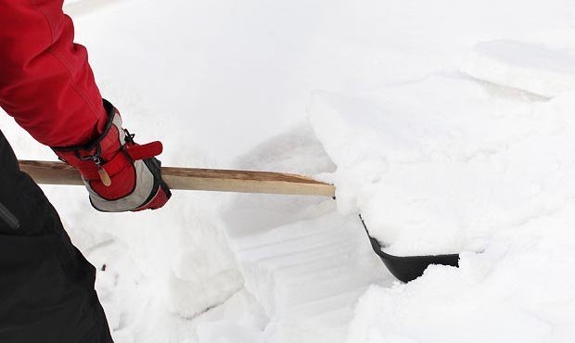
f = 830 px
Query: How far do you reckon the snow shovel at 246,186 is from the black shovel blade at 409,261?
Result: That's roughly 0.33 meters.
Query: Next: the glove at 119,169 or pixel 278,113, which is closer to the camera?
Result: The glove at 119,169.
Query: Estimate how far from the lens the snow shovel at 246,186 is.
Result: It's 1.53 meters away.
Query: camera to the black shovel blade at 409,261 distance pls
Result: That's 1.45 meters.
